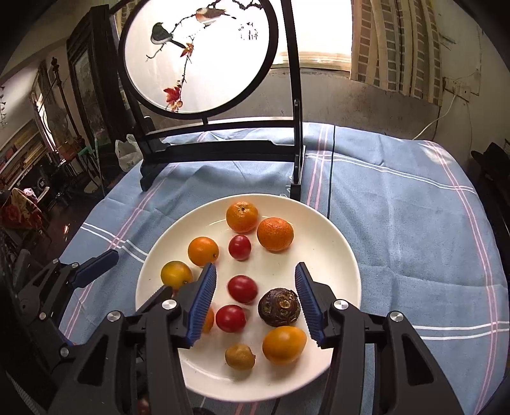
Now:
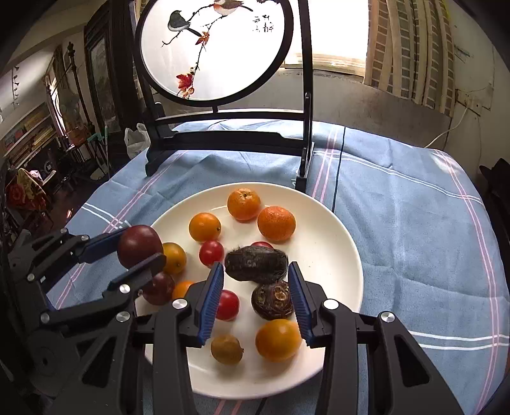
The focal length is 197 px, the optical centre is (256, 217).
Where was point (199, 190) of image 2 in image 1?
[197, 204]
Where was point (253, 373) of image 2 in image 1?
[265, 376]
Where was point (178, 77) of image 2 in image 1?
[165, 90]
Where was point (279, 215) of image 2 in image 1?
[277, 227]
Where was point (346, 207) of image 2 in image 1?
[341, 210]
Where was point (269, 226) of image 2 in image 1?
[269, 238]
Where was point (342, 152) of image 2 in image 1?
[333, 153]
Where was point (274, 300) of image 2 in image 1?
[279, 309]
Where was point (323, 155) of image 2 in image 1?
[315, 158]
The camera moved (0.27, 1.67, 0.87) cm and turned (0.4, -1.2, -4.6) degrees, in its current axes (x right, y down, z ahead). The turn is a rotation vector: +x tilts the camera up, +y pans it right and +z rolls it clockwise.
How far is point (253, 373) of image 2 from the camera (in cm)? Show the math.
Match in image 1: (265, 376)
Lens distortion: too large to triangulate
Depth ≈ 13.1 cm
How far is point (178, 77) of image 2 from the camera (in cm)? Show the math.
Match in image 1: (165, 90)
Lens distortion: too large to triangulate
Depth ≈ 27.6 cm
